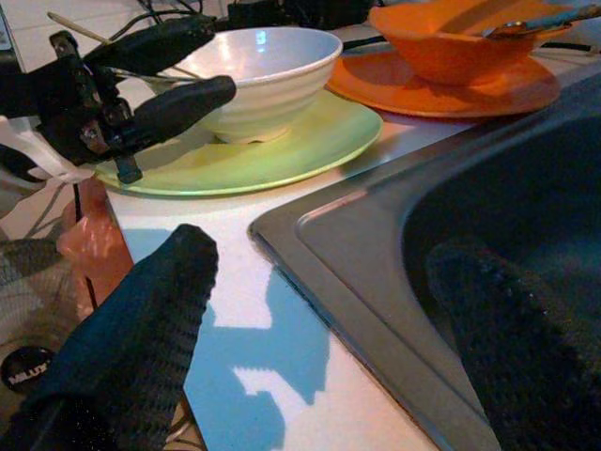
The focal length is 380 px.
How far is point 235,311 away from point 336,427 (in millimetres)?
70

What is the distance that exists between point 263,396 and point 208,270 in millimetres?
75

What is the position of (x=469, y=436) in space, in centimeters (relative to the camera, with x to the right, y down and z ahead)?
(5.6, 7.1, 12.2)

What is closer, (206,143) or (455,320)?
(455,320)

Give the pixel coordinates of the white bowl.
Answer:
(263,75)

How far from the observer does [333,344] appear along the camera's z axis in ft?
0.511

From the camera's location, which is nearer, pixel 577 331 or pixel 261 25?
pixel 577 331

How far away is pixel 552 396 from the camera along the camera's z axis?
60 mm

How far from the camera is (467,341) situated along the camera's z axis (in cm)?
8.4

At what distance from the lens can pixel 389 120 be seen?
330 millimetres

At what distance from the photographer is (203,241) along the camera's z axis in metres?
0.093

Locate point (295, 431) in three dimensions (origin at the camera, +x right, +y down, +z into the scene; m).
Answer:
(-0.001, 0.074, 0.131)

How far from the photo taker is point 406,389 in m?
0.137

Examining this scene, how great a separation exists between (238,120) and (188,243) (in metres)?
0.201

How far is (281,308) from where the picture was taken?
17.5 cm

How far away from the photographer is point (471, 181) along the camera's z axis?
0.915ft

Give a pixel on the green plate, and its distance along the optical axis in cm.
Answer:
(282, 142), 29.9 cm

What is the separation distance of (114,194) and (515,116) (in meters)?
0.328
